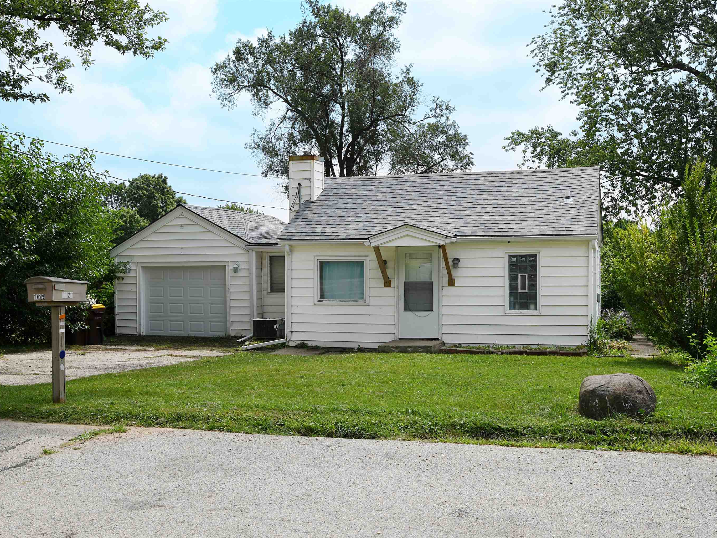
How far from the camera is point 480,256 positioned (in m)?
14.0

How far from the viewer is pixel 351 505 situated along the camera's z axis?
461cm

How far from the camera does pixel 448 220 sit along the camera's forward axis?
48.2ft

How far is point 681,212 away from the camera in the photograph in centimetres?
1165

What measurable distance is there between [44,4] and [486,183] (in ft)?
32.7

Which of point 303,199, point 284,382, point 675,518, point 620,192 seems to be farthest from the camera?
point 620,192

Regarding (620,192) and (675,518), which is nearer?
(675,518)

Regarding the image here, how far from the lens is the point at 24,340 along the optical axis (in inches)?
653

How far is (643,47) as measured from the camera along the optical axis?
77.5ft

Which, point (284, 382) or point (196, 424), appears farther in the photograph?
point (284, 382)

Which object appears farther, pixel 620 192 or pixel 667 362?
pixel 620 192

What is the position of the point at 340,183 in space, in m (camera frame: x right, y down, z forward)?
(-0.46, -2.24, 17.52)

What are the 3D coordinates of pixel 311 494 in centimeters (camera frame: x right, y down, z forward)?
(-34, 164, 483)

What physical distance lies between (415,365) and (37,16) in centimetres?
912

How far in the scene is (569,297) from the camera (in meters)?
13.5

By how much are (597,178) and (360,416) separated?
1077 centimetres

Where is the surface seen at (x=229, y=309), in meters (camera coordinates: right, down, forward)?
(-3.50, 1.10, 18.01)

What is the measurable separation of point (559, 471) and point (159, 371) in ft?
25.4

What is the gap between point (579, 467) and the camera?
17.5ft

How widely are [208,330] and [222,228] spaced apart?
2.86 metres

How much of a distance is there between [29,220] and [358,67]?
20.1m

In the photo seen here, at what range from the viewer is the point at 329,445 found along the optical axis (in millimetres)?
6117

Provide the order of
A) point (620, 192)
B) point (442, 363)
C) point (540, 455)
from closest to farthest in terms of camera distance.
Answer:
point (540, 455)
point (442, 363)
point (620, 192)
